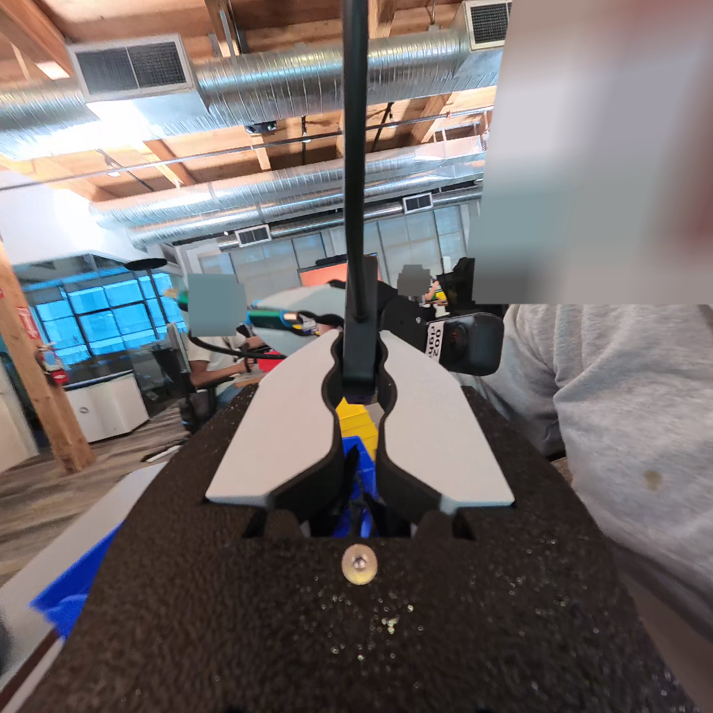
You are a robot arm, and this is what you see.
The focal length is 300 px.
> Find the distance between the surface at (70, 276) and the camera.
1: 8.1 metres 2: 4.5 metres
2
> Find the distance between the surface at (453, 155) and the camera.
1: 4.4 metres 2: 1.7 metres 3: 2.8 metres
1
> Find the distance between the surface at (225, 393) and the camera.
1: 1.3 metres 2: 0.5 metres 3: 2.1 metres 4: 0.8 metres
3
> Find the distance between the surface at (34, 524) and the camera.
1: 2.1 metres 2: 17.9 metres 3: 4.3 metres 4: 8.8 metres
1
> Let me know whether the surface at (436, 425) is farther from the camera than 0.2 metres.
1: Yes 2: No
2
> closer to camera: the surface at (60, 614) or the surface at (459, 510)?
1: the surface at (60, 614) 2: the surface at (459, 510)
2
> Can you estimate how far the surface at (70, 276) is from the surface at (459, 510)?
1: 4.0 metres 2: 6.3 metres
2
